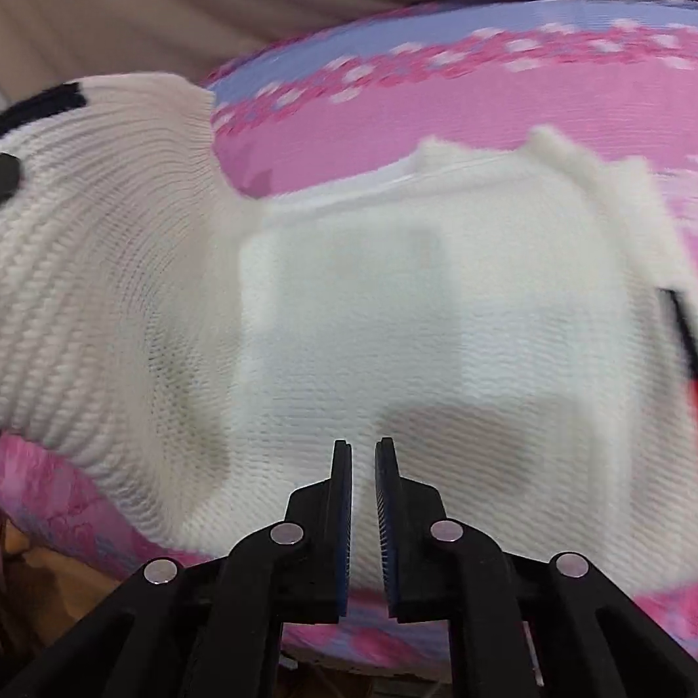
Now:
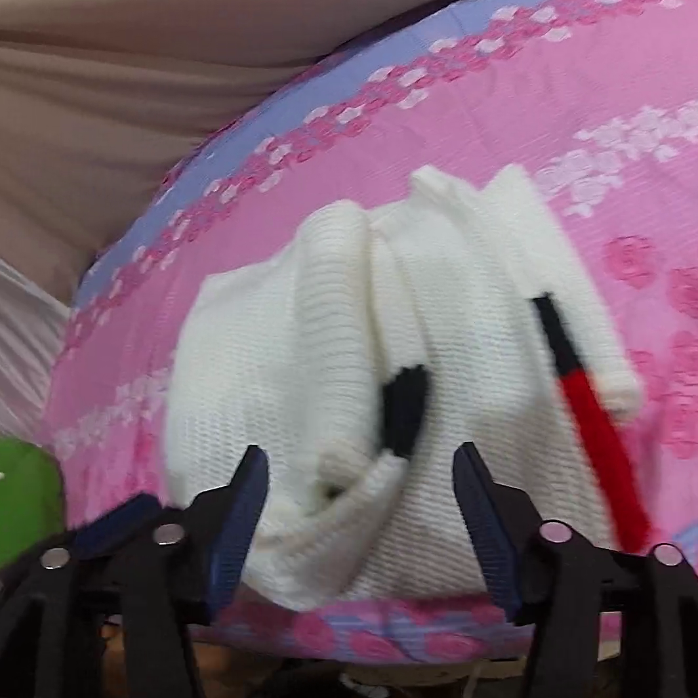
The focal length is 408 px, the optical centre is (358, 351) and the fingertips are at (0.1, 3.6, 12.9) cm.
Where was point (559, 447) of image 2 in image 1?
[679, 453]
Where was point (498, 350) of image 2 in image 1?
[624, 333]
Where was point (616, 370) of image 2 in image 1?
out of view
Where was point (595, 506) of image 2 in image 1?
out of view
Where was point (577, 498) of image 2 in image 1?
[685, 511]
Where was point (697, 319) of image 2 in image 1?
out of view
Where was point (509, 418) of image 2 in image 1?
[629, 410]
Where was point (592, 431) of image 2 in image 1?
out of view
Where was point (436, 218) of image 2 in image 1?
[557, 179]
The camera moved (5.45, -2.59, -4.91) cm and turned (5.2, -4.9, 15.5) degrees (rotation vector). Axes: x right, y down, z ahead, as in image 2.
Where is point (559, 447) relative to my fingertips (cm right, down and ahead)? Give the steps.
Match in image 1: (679, 453)
Lens distortion: too large to triangulate
Depth ≈ 15.1 cm
Right of the camera ≈ 8.3 cm
Down from the camera ≈ 4.0 cm
Offset = (right, down, depth) - fingertips = (8.3, 4.0, 15.1) - (0.1, 3.6, 12.9) = (8.2, 0.4, 2.2) cm
Between the fingers? no
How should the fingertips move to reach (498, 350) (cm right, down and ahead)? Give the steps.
Match in image 1: (624, 333)
Lens distortion: too large to triangulate
Depth ≈ 19.1 cm
Right of the camera ≈ 6.8 cm
Down from the camera ≈ -0.1 cm
Offset = (right, down, depth) - fingertips = (6.8, -0.1, 19.1) - (0.1, 3.6, 12.9) = (6.7, -3.7, 6.2) cm
Between the fingers? no
